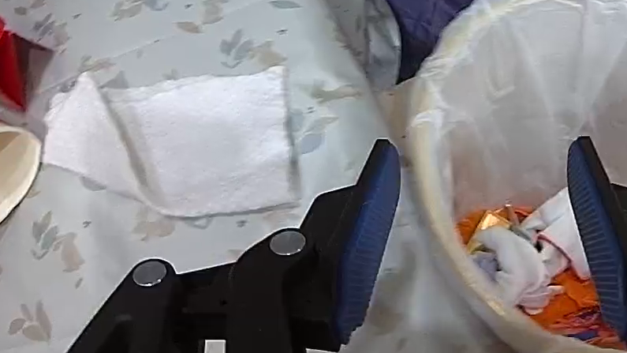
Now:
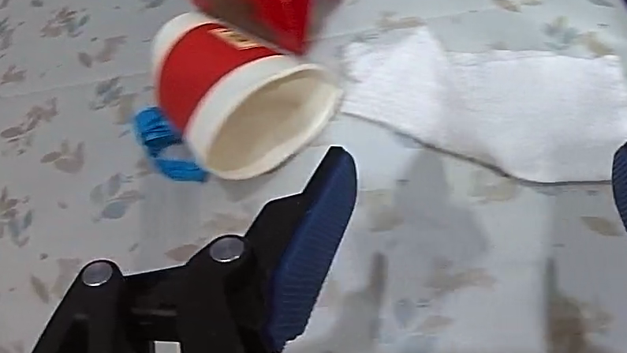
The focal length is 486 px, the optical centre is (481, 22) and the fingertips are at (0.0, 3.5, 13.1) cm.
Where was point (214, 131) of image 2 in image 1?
out of view
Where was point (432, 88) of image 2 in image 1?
[93, 132]
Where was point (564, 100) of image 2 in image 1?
[220, 125]
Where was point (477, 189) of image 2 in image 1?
[140, 227]
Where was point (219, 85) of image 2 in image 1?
out of view
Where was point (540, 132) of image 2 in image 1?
[196, 162]
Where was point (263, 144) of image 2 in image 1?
out of view
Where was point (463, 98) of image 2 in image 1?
[132, 135]
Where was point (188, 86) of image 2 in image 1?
out of view
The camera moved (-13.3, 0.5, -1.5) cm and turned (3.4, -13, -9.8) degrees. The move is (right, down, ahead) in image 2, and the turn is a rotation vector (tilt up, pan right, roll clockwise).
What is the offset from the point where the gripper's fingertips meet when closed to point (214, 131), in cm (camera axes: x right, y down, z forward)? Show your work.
Same point in image 1: out of view, so can't triangulate
Depth by eye ≈ 16.9 cm
Right of the camera ≈ -10.6 cm
Down from the camera ≈ 4.3 cm
From the fingertips = (right, down, depth) - fingertips = (-10.6, 4.3, 16.9) - (0.0, 3.5, 13.1) = (-10.6, 0.8, 3.8) cm
Between the fingers? no
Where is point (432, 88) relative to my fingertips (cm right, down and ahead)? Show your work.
Same point in image 1: (93, 132)
Lens distortion: too large to triangulate
Depth by eye ≈ 23.8 cm
Right of the camera = (x - centre x) · depth / focal length = (432 - 481) · 23.8 / 486 = -2.4 cm
Down from the camera = (y - centre y) · depth / focal length = (88 - 22) · 23.8 / 486 = 3.2 cm
From the fingertips = (right, down, depth) - fingertips = (-2.4, 3.2, 23.8) - (0.0, 3.5, 13.1) = (-2.4, -0.3, 10.7) cm
Between the fingers? no
